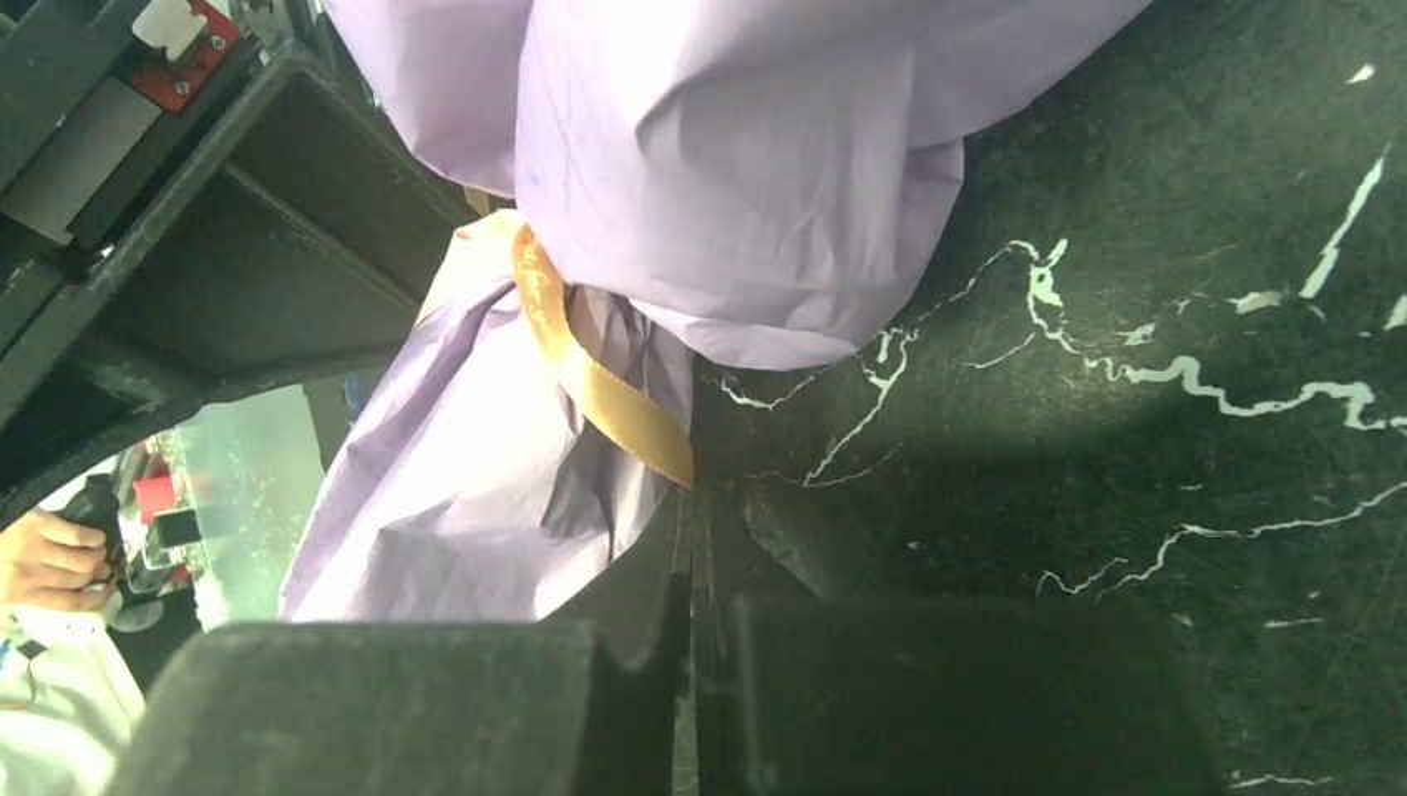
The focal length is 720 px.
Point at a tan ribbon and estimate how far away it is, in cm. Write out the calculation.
Pixel: (623, 413)
Edges: (514, 266), (683, 486)
Apparent span = √((683 - 514)² + (486 - 266)²) = 277 px
Real span ≈ 4.9 cm
Depth = focal length · real span / apparent span = 720 · 4.9 / 277 = 12.7 cm
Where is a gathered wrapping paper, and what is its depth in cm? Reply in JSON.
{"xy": [715, 140], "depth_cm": 7.8}
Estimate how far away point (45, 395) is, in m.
0.121
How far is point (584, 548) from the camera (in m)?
0.129
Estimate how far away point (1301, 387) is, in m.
0.094
